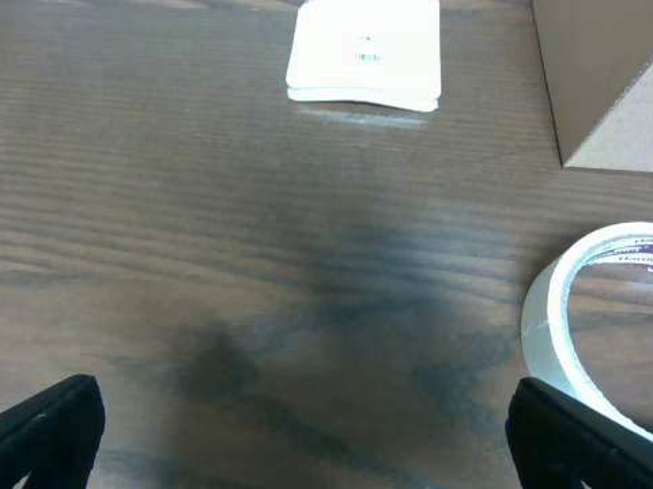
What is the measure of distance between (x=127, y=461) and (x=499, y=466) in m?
0.137

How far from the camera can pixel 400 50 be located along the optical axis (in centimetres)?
23.7

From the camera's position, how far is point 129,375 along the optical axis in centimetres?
17.2

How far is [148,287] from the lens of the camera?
18.8cm

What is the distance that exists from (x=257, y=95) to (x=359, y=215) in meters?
0.090

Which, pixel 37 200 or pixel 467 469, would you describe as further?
pixel 37 200

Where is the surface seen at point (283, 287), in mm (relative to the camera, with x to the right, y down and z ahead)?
(-19, 18, 190)

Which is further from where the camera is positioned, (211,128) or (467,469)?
(211,128)

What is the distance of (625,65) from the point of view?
178mm

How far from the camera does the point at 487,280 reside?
0.637 ft

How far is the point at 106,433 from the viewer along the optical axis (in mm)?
162

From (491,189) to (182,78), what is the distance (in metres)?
0.174

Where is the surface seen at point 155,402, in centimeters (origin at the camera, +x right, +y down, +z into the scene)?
(-6.7, 6.2, 16.8)

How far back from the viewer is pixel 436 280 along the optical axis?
0.194 meters

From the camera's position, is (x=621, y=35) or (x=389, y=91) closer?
(x=621, y=35)

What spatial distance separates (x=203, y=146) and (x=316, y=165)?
0.192 feet

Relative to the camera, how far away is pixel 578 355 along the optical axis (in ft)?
0.594
